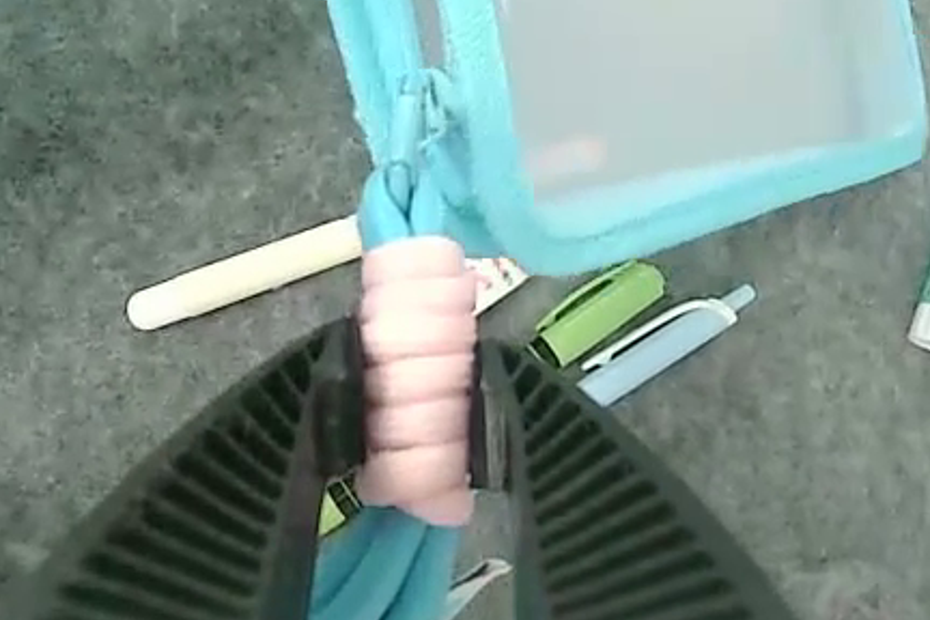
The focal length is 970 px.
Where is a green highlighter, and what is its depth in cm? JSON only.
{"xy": [629, 287], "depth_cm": 28.9}
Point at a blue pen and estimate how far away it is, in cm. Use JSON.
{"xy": [692, 323], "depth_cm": 29.6}
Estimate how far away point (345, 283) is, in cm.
28.2
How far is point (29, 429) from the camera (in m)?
0.262
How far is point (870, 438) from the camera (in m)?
0.310
